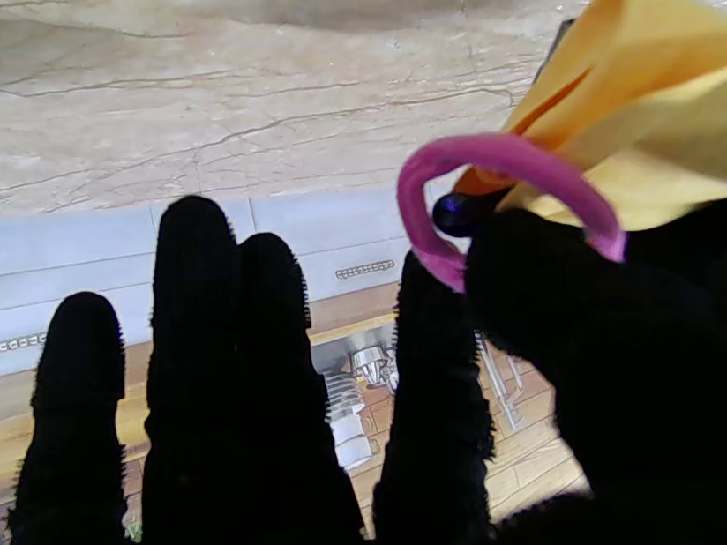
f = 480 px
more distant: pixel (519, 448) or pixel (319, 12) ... pixel (519, 448)
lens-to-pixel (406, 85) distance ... 10.5 inches
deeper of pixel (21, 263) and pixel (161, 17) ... pixel (21, 263)
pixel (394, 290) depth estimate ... 21.7 inches
